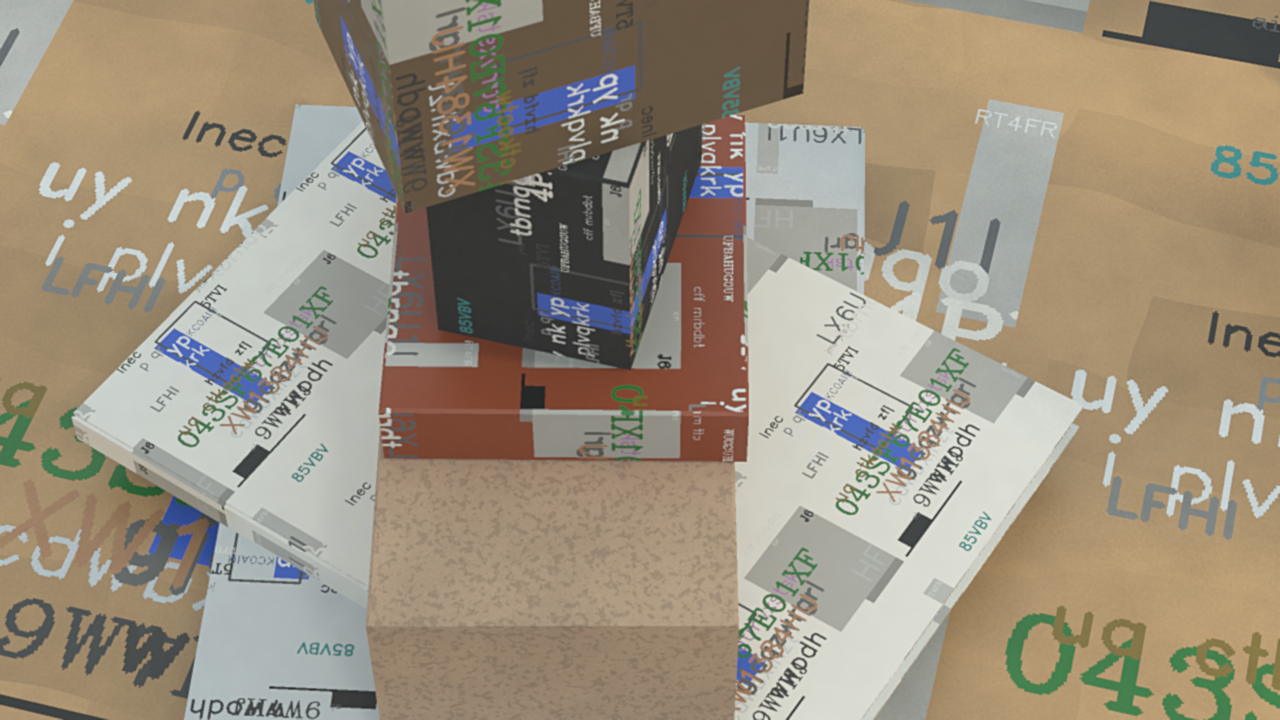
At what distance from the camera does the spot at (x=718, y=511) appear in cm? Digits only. 65.2
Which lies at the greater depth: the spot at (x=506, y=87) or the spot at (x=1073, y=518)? spot at (x=1073, y=518)
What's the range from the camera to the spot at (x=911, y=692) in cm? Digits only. 70.8
